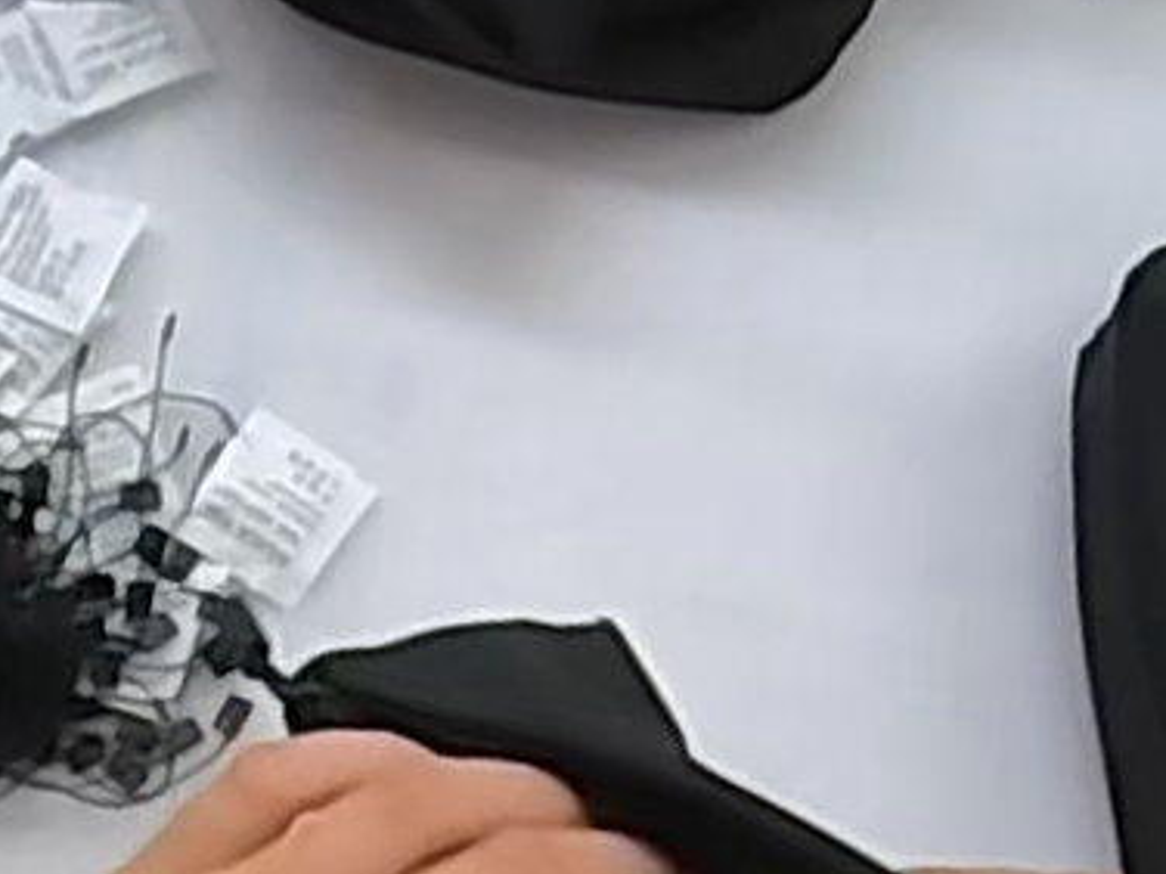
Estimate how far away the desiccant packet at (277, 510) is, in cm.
54.6
